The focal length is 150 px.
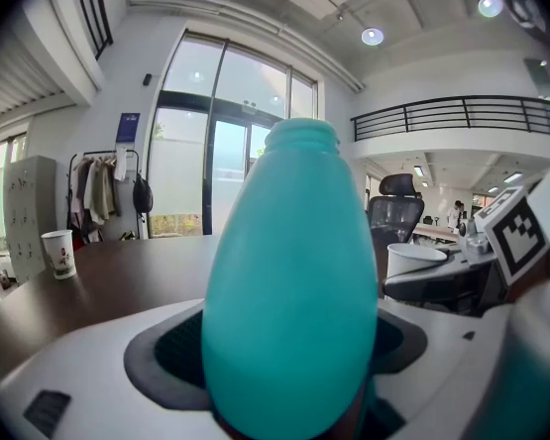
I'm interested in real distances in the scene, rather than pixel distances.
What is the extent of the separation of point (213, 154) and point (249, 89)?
155.5 cm

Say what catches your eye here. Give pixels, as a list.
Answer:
- teal container (290, 286)

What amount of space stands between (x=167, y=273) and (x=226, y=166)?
8.538 ft

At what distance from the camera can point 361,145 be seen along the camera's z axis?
11.197 feet

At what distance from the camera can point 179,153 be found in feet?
6.906

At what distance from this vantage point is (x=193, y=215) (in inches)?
93.10

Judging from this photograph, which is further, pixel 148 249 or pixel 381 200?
pixel 381 200

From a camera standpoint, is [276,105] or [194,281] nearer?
[194,281]

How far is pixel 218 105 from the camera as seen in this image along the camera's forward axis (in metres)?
2.208

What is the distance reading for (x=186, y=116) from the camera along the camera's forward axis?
2.040 metres

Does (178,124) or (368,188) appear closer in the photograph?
(178,124)

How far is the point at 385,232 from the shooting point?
40.24 inches

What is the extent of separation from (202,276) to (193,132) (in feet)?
9.060

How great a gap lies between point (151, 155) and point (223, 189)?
1328 millimetres

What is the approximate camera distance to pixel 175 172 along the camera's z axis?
83.54 inches

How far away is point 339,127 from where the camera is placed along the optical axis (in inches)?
133.33

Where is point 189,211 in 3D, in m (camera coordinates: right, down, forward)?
(-1.423, -0.146, 2.324)

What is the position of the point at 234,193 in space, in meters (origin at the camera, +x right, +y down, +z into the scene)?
(-0.745, -0.483, 2.684)
